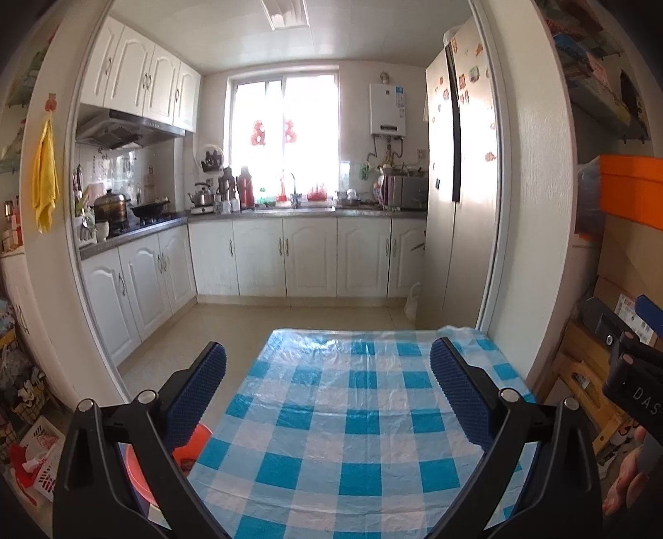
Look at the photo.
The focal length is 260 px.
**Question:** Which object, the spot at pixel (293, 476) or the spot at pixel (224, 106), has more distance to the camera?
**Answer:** the spot at pixel (224, 106)

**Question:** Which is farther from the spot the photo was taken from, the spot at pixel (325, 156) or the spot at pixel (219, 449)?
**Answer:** the spot at pixel (325, 156)

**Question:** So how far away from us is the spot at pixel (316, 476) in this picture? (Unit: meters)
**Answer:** 0.26 m

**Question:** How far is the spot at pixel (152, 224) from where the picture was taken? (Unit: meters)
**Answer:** 1.43 m

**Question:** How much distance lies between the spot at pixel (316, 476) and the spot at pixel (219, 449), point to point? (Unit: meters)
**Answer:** 0.15 m

